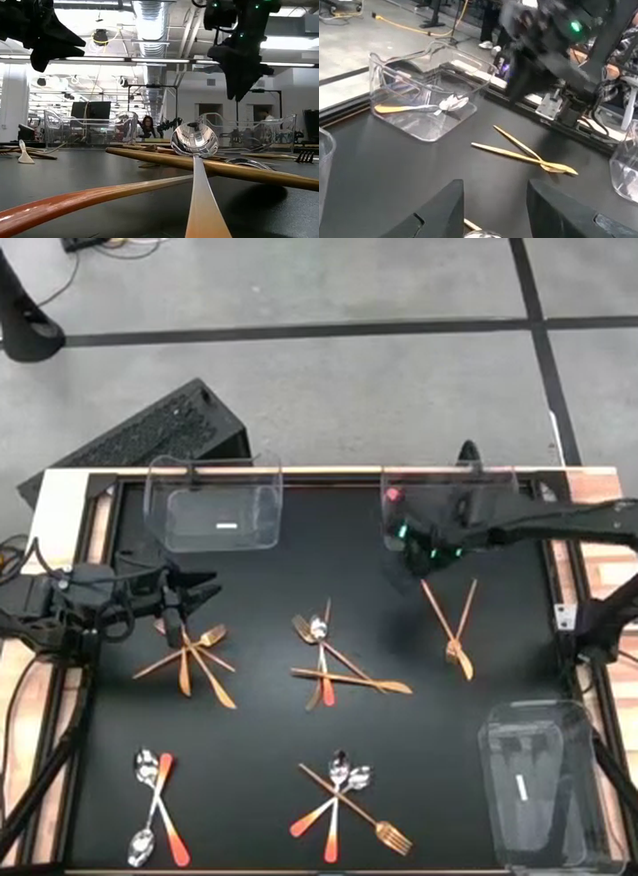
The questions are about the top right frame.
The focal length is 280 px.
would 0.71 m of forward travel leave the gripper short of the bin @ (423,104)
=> No.
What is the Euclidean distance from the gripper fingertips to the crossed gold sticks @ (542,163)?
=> 0.449 m.
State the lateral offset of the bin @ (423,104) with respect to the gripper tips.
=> Left by 0.098 m.
